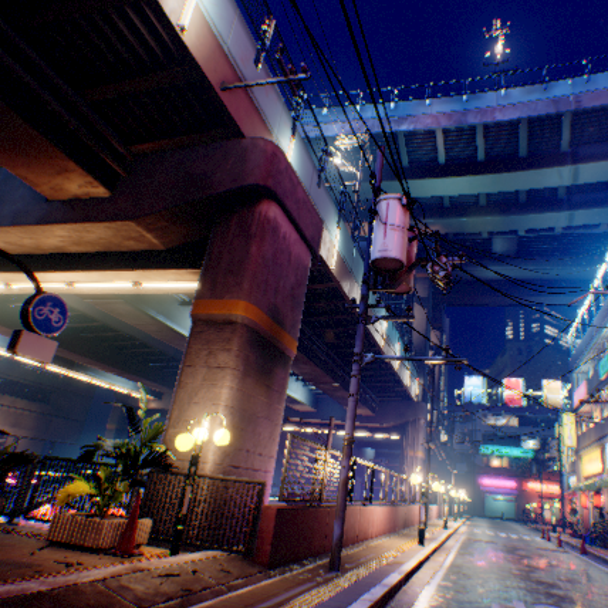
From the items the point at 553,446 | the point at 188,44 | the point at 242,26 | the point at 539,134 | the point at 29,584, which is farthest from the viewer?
the point at 553,446

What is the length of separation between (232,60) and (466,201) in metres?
29.6

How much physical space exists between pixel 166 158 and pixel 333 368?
19145 millimetres

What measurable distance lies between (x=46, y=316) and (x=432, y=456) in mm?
50108

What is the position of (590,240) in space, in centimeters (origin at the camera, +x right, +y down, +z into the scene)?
(2763, -611, 4067)

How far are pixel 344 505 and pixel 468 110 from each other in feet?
93.9

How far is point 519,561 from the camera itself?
1413 cm

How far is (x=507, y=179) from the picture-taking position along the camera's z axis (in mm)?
30919

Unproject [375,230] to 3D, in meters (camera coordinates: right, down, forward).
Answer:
(1.65, -1.64, 10.08)

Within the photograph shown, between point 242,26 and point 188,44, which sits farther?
point 242,26

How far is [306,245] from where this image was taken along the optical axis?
13.4 m

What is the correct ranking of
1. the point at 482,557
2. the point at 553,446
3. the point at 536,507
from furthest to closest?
the point at 536,507 → the point at 553,446 → the point at 482,557

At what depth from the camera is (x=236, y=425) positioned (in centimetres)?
997

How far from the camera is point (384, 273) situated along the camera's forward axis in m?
10.9

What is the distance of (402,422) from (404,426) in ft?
1.54

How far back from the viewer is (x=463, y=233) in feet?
135

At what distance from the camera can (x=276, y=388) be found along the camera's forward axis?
1175 centimetres

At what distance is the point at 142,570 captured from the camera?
589cm

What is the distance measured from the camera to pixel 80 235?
43.1ft

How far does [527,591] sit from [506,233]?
36.1m

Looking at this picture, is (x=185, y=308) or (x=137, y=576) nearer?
(x=137, y=576)

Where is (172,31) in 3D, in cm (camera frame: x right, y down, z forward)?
(-248, -529, 936)

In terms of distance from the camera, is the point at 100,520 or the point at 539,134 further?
the point at 539,134
